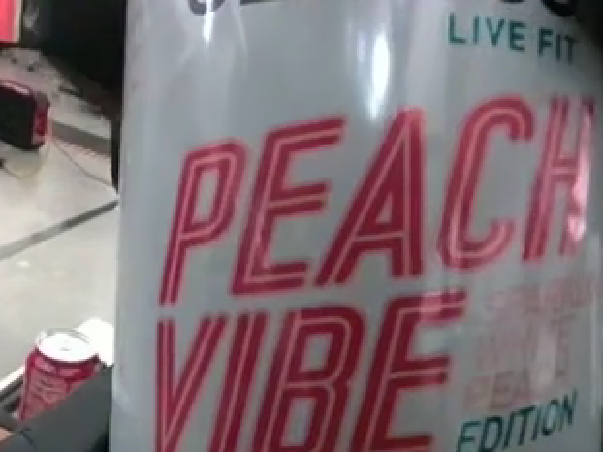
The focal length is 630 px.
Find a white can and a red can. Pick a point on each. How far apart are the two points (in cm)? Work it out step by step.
White can: pixel (361, 375), depth: about 6.2 cm
Red can: pixel (55, 352), depth: about 54.8 cm
Difference across the image: about 17.5 cm
Depth difference = 54.8 - 6.2 = 48.6 cm
Total distance = sqrt(difference across the image^2 + depth difference^2) = sqrt(17.5^2 + 48.6^2) = 51.7 cm
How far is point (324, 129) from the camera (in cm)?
6.2
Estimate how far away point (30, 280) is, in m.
2.69
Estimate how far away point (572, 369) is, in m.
0.07
